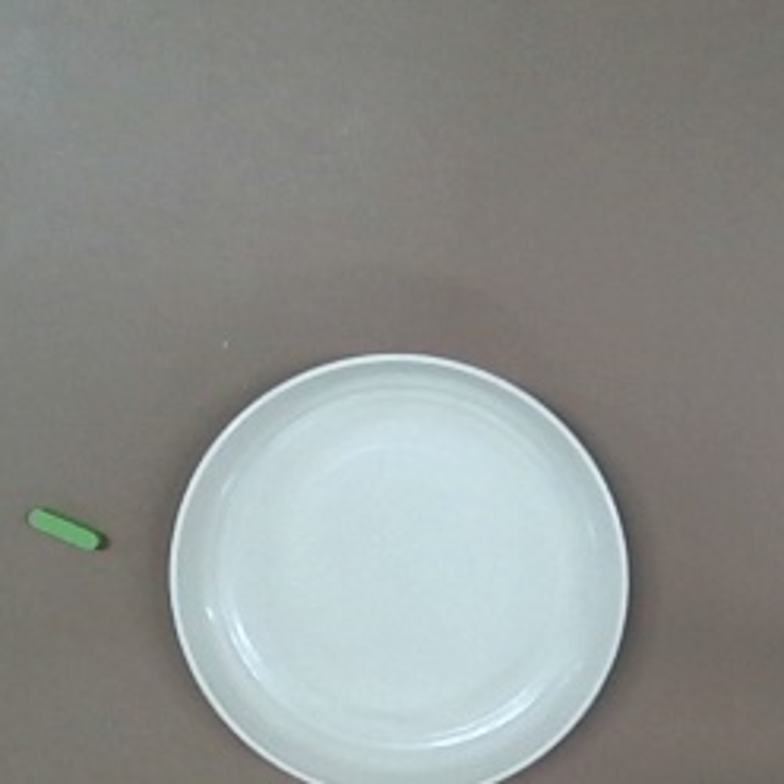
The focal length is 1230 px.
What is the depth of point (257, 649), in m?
0.555
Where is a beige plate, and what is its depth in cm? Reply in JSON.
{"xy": [396, 580], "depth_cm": 55.1}
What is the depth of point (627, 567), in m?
0.552
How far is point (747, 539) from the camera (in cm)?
54.9
